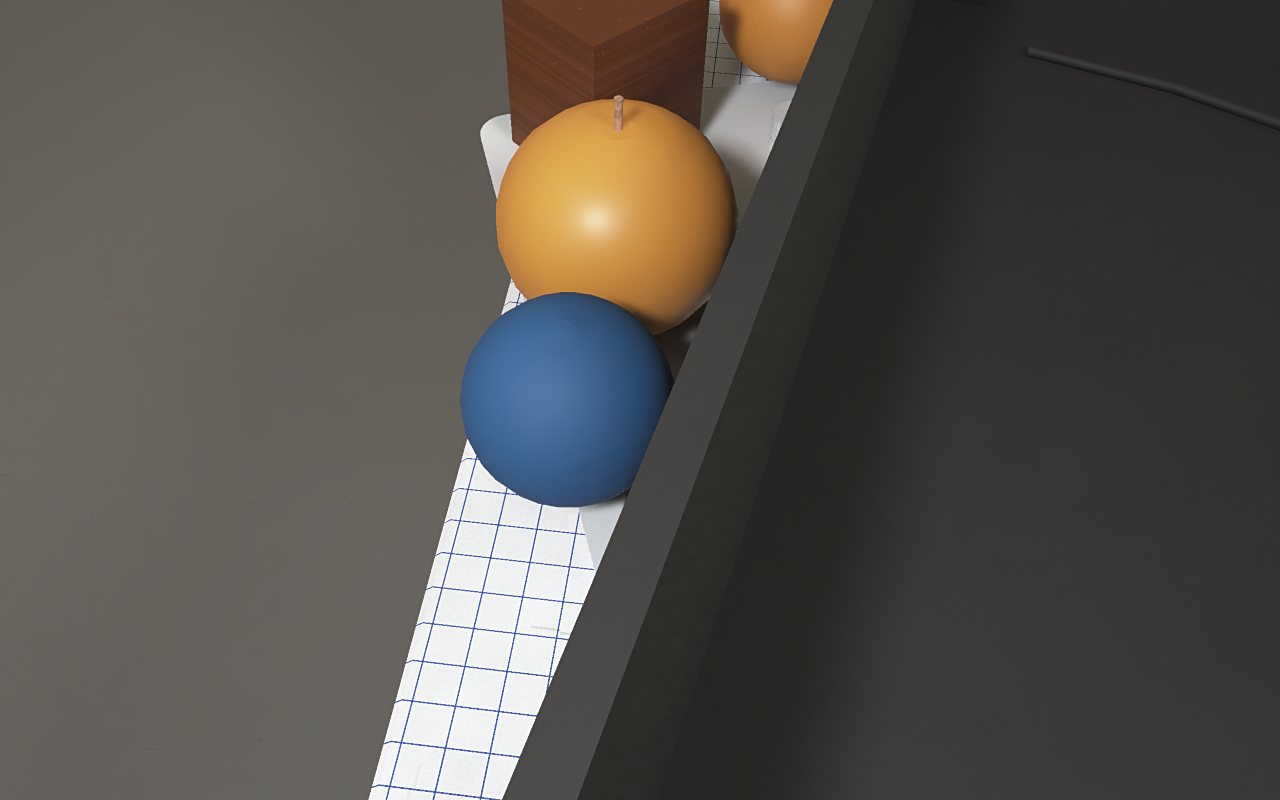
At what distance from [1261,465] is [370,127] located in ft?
5.277

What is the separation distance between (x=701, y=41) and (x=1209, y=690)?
0.254m

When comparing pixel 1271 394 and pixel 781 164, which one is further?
pixel 1271 394

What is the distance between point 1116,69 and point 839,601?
27.8 cm

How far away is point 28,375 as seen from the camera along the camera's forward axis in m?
1.414

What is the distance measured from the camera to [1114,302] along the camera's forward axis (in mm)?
373

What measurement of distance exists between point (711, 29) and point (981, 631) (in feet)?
0.951

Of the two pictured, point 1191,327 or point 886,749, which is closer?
point 886,749

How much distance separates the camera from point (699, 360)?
0.193 metres

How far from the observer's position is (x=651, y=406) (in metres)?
0.287

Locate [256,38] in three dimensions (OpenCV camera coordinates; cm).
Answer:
(-64.3, -60.6, 190.8)

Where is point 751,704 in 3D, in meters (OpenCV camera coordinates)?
(0.027, 0.074, 0.278)

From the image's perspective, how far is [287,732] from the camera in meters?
1.123

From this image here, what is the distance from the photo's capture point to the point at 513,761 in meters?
0.271

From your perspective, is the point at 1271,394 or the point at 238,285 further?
the point at 238,285

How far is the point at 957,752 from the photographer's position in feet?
0.891

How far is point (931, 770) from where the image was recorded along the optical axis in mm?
269
